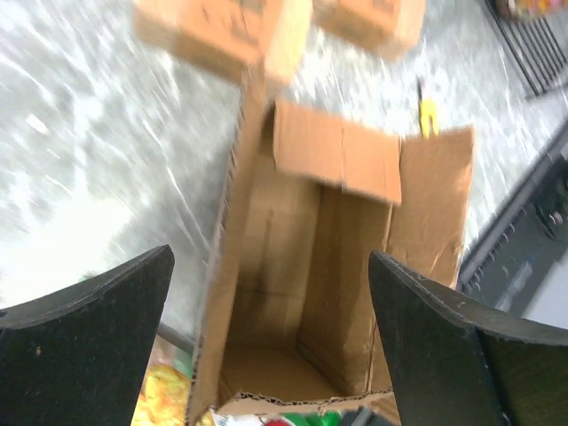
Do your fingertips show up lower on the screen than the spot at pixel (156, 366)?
no
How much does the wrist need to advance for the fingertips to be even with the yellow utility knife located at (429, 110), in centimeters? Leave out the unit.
32.2
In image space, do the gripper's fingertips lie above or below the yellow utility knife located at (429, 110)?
below
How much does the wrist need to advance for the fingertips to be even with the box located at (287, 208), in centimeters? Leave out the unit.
15.8
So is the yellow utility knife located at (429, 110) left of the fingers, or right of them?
right
